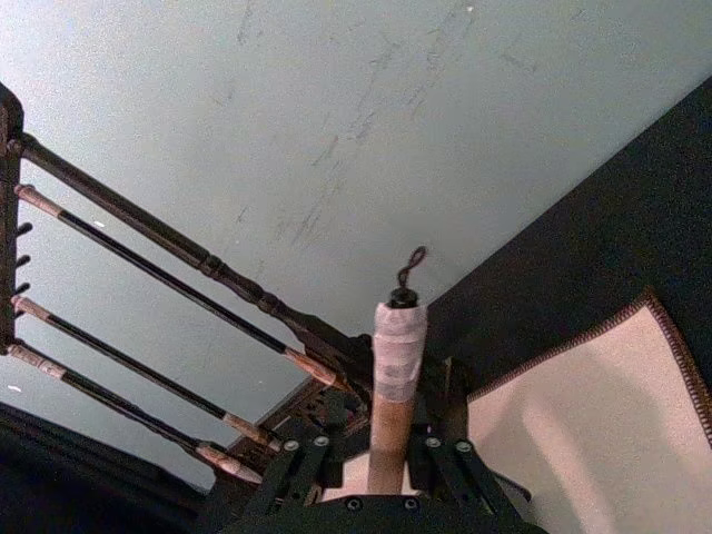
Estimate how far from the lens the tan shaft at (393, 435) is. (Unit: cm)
I'd estimate 13.8 cm.
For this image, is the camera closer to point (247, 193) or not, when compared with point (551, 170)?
no
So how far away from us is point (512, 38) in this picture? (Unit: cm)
About 30.2 cm from the camera.
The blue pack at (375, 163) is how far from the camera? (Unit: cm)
I can't tell, because I don't see any blue pack.
